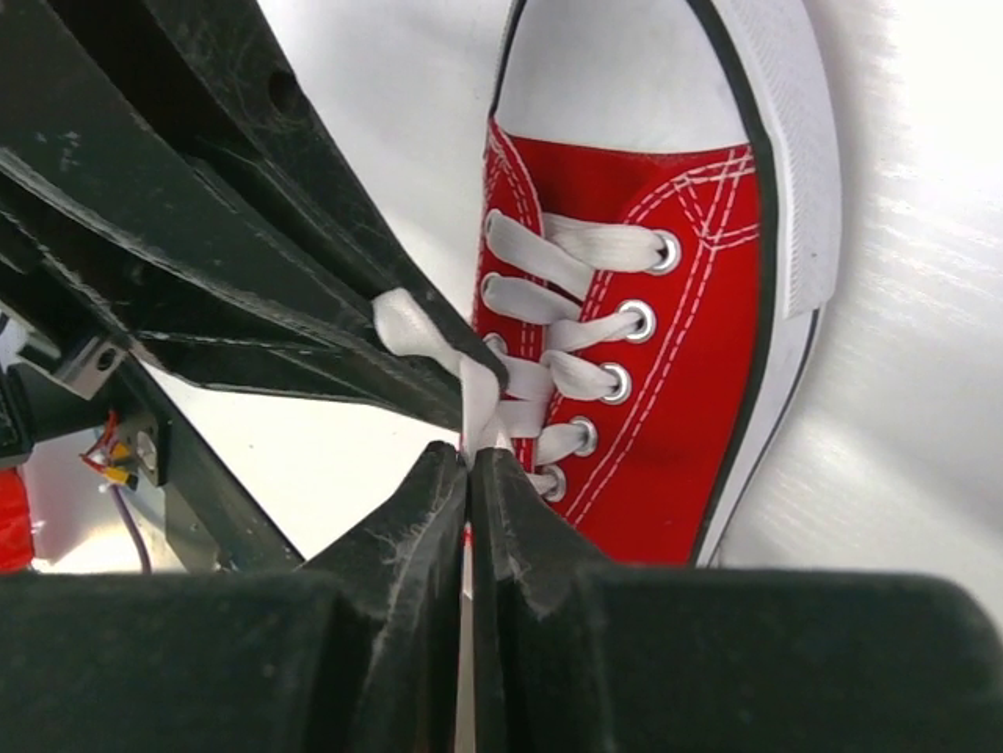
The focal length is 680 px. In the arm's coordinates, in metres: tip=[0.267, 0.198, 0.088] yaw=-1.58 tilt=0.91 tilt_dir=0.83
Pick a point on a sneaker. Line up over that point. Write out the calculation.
Sneaker: pixel (663, 220)
Where the gripper would land: (556, 418)
Error right in the picture ≈ 0.021 m
Error up in the picture ≈ 0.050 m
Picture right, in the arm's axes = (cos(yaw), sin(yaw)) = (cos(-1.58), sin(-1.58)) = (-0.009, -1.000)
Picture up, in the arm's axes = (-sin(yaw), cos(yaw)) = (1.000, -0.009)
Move = error right × picture right + error up × picture up = 0.021 × (-0.009, -1.000) + 0.050 × (1.000, -0.009) = (0.050, -0.021) m
Target = tip + move = (0.267, 0.198) + (0.050, -0.021) = (0.317, 0.177) m
Distance to move = √(0.050² + (-0.021)²) = 0.054 m
Already lined up (within 0.02 m)? 0.054 ≥ 0.02, so no
